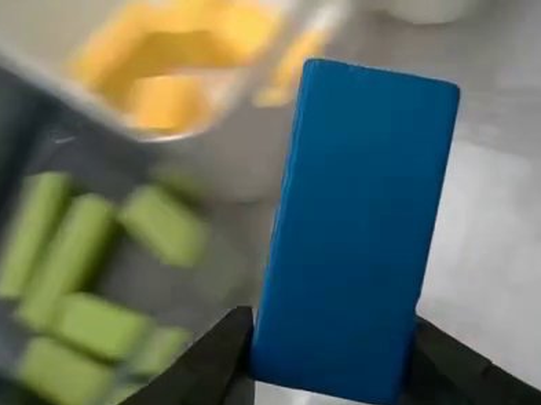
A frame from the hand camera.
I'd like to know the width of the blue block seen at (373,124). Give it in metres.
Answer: 0.027 m
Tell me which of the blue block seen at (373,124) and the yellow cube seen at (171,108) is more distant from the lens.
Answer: The yellow cube
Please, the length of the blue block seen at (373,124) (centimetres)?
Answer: 5.9 cm
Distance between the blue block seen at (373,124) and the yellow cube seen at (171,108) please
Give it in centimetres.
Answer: 20.2 cm
